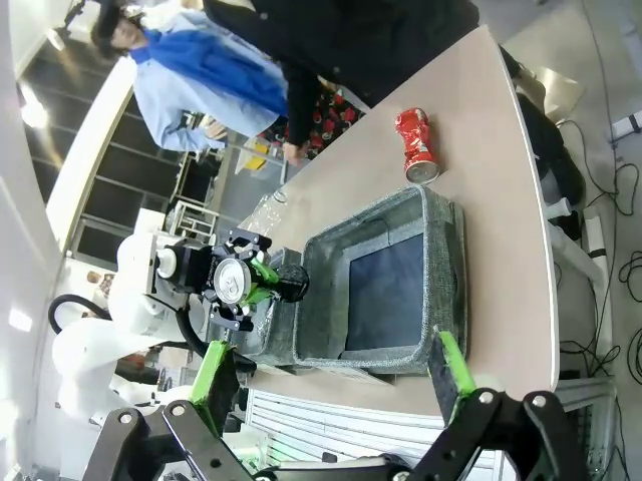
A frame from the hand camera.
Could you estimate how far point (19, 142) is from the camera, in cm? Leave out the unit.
232.7
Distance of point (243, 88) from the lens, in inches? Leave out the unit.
48.9
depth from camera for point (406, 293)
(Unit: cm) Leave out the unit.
50.9
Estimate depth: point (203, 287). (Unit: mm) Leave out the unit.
483
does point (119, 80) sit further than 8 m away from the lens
Nope.
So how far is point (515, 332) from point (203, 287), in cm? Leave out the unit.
39.9
